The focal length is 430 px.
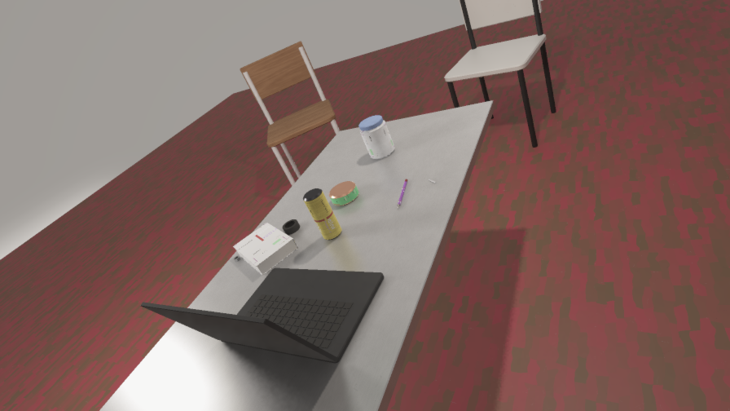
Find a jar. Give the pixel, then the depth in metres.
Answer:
[376,137], 1.376 metres

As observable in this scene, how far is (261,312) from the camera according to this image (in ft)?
3.161

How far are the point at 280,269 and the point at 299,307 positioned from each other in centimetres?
17.8

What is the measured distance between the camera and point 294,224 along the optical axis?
1.231 metres

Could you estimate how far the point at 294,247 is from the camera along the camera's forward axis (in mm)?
1151

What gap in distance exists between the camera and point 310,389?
755 mm

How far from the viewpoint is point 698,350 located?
1162 millimetres

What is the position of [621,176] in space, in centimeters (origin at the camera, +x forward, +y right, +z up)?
(185.1, 109.5, 12.4)

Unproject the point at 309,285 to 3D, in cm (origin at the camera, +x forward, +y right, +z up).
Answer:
(98.1, -12.6, -18.2)

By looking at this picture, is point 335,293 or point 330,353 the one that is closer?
point 330,353

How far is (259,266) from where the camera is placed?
1.103 metres

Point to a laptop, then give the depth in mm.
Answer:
(293, 307), 938 mm

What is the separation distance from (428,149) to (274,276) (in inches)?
24.16

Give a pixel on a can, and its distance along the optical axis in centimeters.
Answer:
(344, 193), 123.7 centimeters

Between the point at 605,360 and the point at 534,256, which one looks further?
the point at 534,256

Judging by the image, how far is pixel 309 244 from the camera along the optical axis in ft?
3.779

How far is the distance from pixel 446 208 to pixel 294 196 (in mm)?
574

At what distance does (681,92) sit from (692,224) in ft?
3.473

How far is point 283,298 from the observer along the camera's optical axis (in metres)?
0.979

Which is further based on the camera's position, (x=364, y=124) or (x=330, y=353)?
(x=364, y=124)
